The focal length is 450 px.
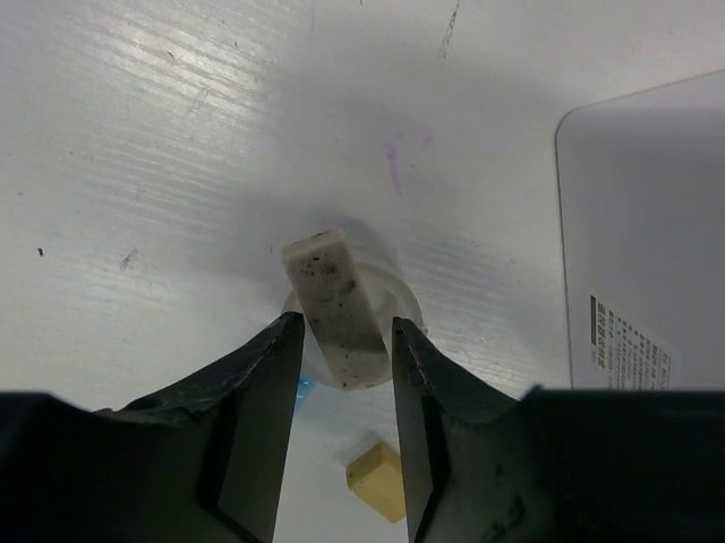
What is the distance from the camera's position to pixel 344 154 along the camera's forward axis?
0.153 metres

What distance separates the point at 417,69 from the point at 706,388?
12.4 centimetres

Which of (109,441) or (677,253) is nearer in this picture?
(109,441)

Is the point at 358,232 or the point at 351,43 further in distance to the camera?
the point at 358,232

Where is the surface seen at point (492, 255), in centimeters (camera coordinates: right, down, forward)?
(5.0, -0.8, 17.3)

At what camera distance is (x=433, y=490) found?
0.217 ft

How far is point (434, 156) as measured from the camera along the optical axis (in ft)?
0.515

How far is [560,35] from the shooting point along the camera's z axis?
0.148 m

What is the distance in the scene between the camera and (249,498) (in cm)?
8.6

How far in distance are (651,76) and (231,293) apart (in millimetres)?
170

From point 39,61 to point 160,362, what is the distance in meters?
0.108

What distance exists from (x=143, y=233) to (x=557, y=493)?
155 millimetres

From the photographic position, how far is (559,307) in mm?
185

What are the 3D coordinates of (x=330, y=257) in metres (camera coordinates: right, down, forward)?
(-0.010, -0.006, 0.135)

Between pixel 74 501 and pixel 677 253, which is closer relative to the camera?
pixel 74 501

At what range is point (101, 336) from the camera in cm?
16.6

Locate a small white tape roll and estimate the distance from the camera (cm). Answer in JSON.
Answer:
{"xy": [334, 294], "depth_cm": 14.0}

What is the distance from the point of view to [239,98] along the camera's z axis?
14.3cm
